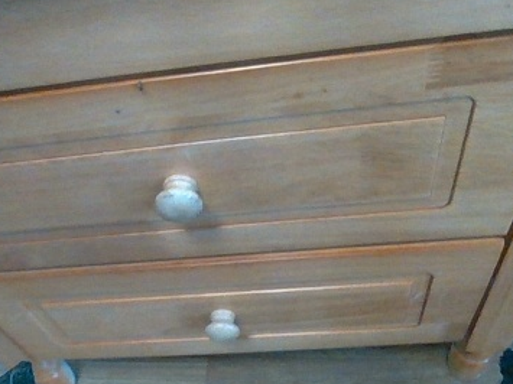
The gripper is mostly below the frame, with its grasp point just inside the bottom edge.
the drawer knob @ (179, 204) side relative to gripper (left/right): Left
remaining stroke from the gripper tips to the drawer knob @ (179, 204): 19.2 cm
